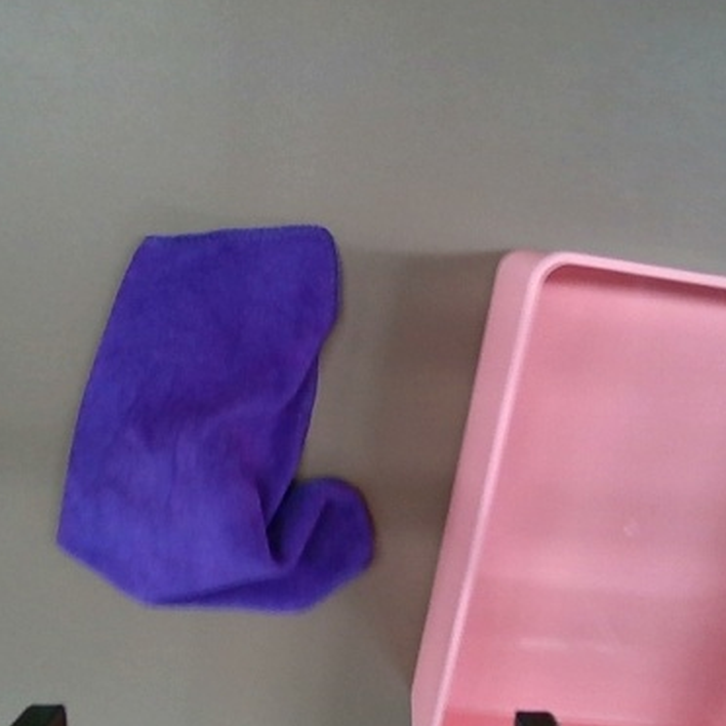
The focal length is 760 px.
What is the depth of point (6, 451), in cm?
43.8
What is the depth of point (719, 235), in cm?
40.2
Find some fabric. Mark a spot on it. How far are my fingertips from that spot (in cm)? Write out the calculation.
Where the fingertips would meet: pixel (298, 725), depth ~ 16.4 cm
Fabric: pixel (184, 504), depth ~ 42.3 cm
Forward = object depth - fingertip depth = 42.3 - 16.4 = 25.9 cm
Right of the fingertips ~ -8.1 cm
Down from the fingertips ~ -2.9 cm
Total distance = sqrt(forward**2 + right**2 + down**2) = sqrt(25.9**2 + (-8.1)**2 + (-2.9)**2) = 27.3 cm
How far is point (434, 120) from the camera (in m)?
0.379
